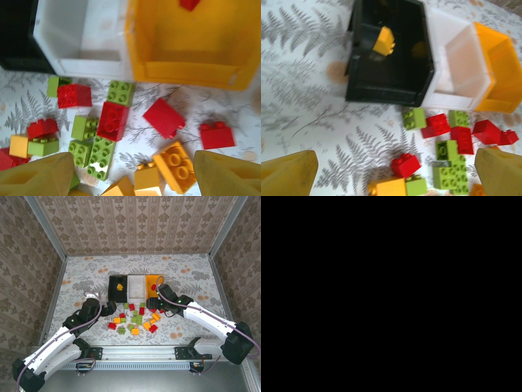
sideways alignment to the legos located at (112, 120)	Left 26 millimetres
